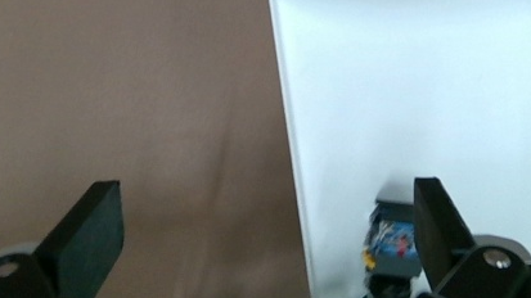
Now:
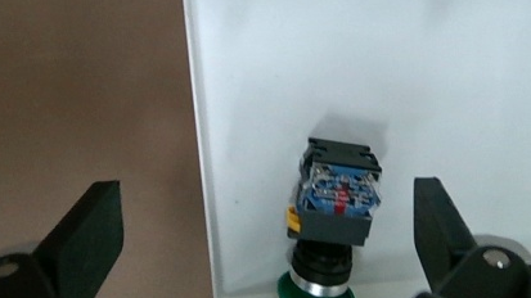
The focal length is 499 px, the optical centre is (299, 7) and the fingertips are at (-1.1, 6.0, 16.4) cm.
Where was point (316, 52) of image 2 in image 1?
[378, 140]
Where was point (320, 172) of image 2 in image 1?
[387, 227]
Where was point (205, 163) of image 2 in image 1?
[303, 218]
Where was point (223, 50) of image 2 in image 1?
[312, 142]
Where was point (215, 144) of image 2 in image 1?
[309, 206]
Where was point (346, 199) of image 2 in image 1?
[406, 245]
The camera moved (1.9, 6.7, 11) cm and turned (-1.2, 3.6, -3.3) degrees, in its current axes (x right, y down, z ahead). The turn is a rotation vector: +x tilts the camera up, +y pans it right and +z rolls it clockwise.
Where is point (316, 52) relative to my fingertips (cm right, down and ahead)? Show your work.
In image 1: (378, 140)
Lens distortion: small
With the camera's turn undone = (378, 140) rotated by (1.2, -3.6, 3.3) degrees = (338, 131)
Parallax in y = 131 − 52 = 79 px
Pixels from centre = 131 − 7 = 124 px
Depth = (focal length × move down − pixels from centre × move ahead) / parallax = (499 × 6.7 − 124 × 11) / 79 = (3343.3 − 1364) / 79 = 1979.3 / 79 = 25.1 cm
Right of the camera = (x − centre x) × depth / focal length = (316 − 299) × 25.1 / 499 = 0.9 cm
Down from the camera = (y − centre y) × depth / focal length = (52 − 7) × 25.1 / 499 = 2.3 cm
Offset = (right, down, depth) − fingertips = (0.9, 2.3, 25.1) − (-1.1, 6.0, 16.4) = (2.0, -3.7, 8.7) cm
Between the fingers? no
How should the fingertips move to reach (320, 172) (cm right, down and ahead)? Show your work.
In image 1: (387, 227)
Lens distortion: small
With the camera's turn undone = (387, 227) rotated by (1.2, -3.6, 3.3) degrees = (342, 217)
Parallax in y = 217 − 172 = 45 px
Pixels from centre = 217 − 7 = 210 px
Depth = (focal length × move down − pixels from centre × move ahead) / parallax = (499 × 6.7 − 210 × 11) / 45 = (3343.3 − 2310) / 45 = 1033.3 / 45 = 23.0 cm
Right of the camera = (x − centre x) × depth / focal length = (320 − 299) × 23.0 / 499 = 1.0 cm
Down from the camera = (y − centre y) × depth / focal length = (172 − 7) × 23.0 / 499 = 7.6 cm
Offset = (right, down, depth) − fingertips = (1.0, 7.6, 23.0) − (-1.1, 6.0, 16.4) = (2.1, 1.6, 6.6) cm
Between the fingers? no
